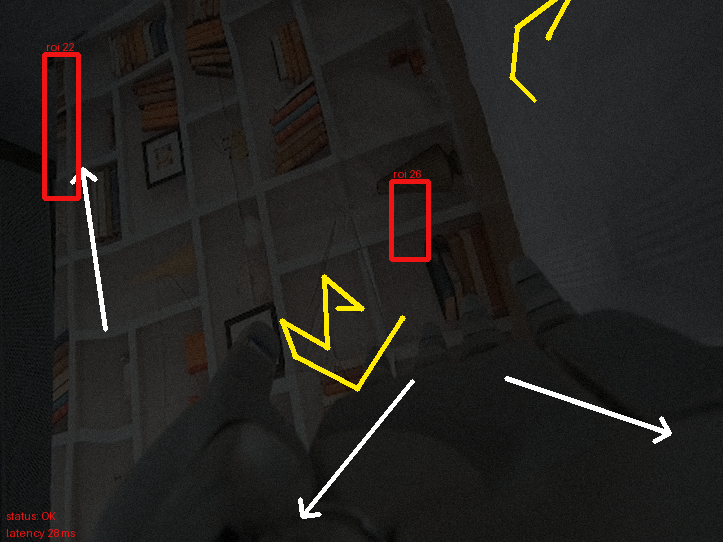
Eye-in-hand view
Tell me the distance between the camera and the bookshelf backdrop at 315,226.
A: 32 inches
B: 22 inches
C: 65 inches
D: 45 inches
B
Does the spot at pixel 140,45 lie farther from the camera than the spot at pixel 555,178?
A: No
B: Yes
B
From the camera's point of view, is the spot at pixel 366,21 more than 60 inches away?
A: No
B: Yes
A
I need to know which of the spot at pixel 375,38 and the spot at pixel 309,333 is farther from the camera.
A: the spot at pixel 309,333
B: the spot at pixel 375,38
B
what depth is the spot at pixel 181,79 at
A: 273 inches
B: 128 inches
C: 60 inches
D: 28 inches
D
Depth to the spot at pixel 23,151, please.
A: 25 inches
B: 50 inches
B
